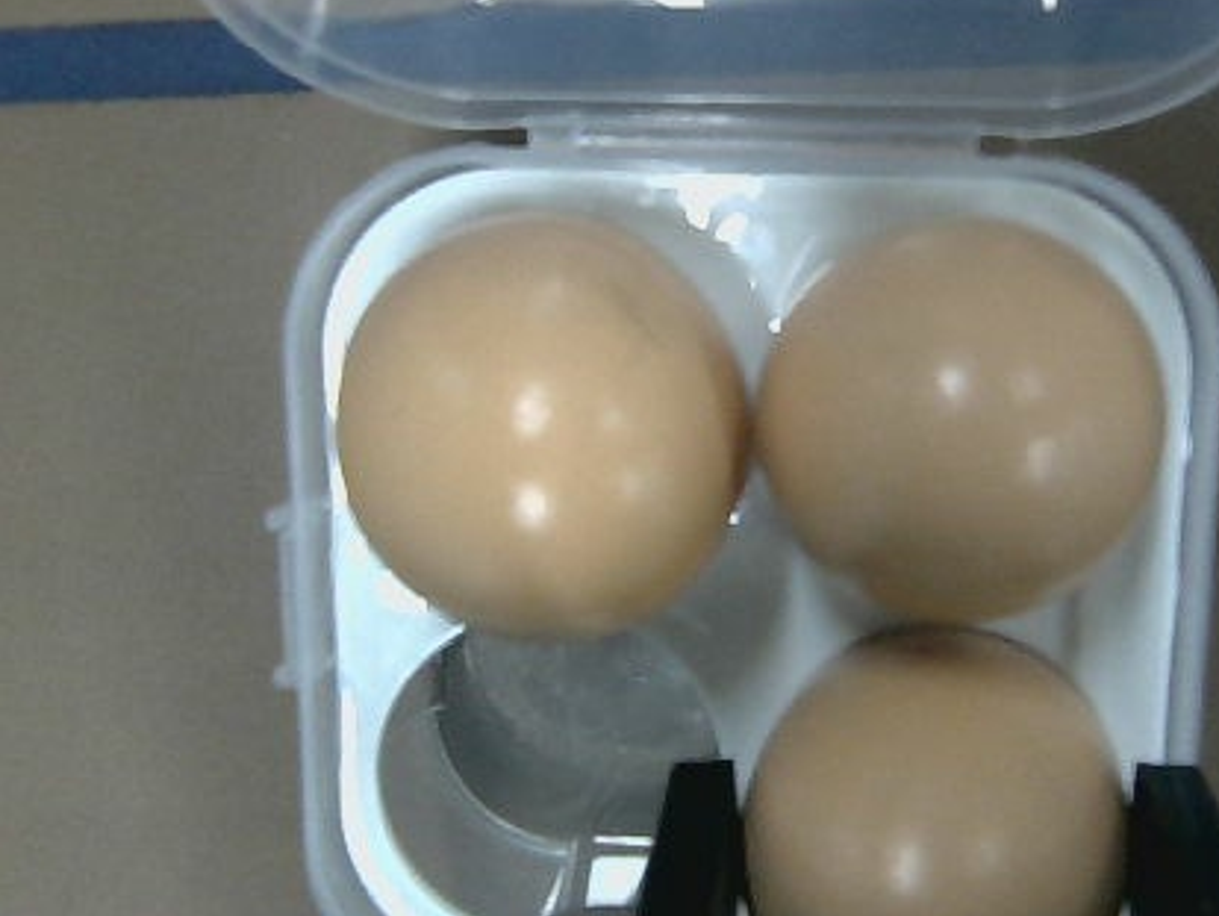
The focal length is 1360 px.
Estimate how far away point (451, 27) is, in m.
0.17
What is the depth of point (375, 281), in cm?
15.4
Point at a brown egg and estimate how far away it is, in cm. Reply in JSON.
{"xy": [931, 805], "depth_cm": 13.3}
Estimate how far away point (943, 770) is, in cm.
13.5
